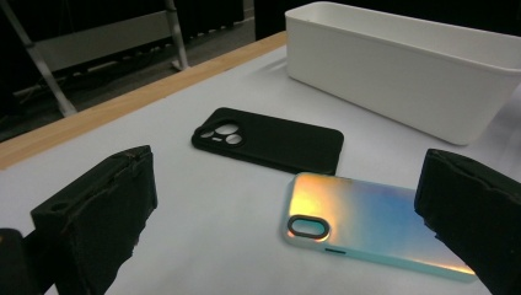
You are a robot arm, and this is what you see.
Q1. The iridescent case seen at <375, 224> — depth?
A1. Around 8.5 inches

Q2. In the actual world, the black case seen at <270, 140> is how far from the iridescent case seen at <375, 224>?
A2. Around 5.3 inches

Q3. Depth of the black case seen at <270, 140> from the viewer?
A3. Around 11.7 inches

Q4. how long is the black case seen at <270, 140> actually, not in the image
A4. Around 6.4 inches

